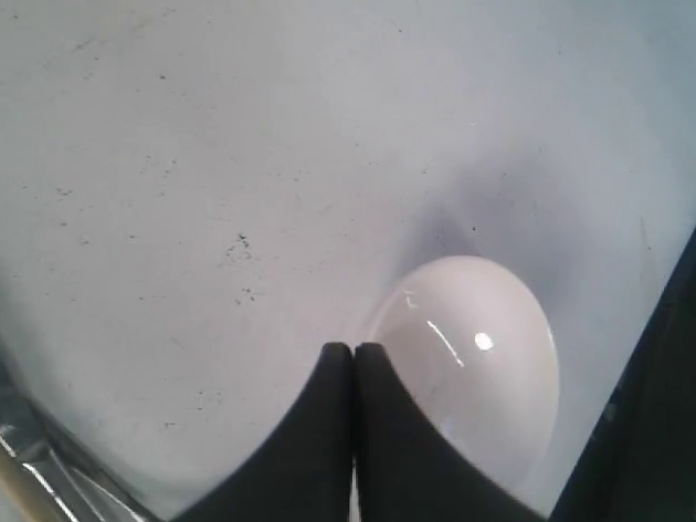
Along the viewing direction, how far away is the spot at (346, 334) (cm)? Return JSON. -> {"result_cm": 27.2}
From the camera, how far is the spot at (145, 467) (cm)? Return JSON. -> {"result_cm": 22.2}
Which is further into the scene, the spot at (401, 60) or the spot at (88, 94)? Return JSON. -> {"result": "spot at (401, 60)"}
